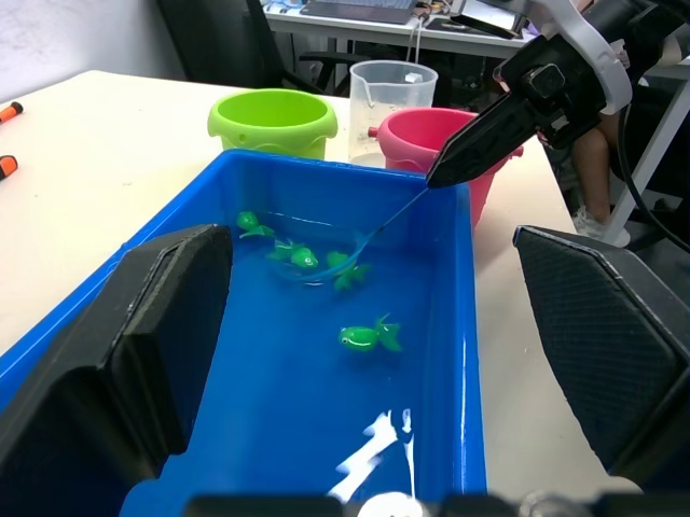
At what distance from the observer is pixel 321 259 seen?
12.58 inches

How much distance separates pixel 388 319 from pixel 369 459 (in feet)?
0.298

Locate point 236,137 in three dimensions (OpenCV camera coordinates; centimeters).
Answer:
(-8.7, -9.7, 33.8)

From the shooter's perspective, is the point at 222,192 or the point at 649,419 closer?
the point at 649,419

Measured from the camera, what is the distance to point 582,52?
20.6cm

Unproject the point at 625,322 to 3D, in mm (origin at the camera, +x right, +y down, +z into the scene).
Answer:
(42, 10, 63)

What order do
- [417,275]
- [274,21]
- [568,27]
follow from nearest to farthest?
[568,27]
[417,275]
[274,21]

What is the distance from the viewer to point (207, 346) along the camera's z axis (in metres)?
0.079

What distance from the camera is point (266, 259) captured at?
322 mm

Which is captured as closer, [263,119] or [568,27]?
[568,27]

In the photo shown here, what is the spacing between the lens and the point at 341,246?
1.079 ft

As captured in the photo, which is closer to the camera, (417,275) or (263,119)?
(417,275)

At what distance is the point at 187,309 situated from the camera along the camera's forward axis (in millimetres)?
68

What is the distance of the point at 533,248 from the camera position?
0.092 m

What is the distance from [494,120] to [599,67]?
54 millimetres

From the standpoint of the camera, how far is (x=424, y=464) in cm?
19.7

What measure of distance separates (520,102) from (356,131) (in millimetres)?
249

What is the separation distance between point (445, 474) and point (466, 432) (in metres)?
0.018

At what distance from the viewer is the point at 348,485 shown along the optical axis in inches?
7.58

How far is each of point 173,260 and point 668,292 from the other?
7.8 centimetres

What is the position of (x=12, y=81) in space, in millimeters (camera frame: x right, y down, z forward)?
(-515, -275, 645)

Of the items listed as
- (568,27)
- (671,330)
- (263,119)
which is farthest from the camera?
(263,119)

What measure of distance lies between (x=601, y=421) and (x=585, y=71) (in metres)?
0.205
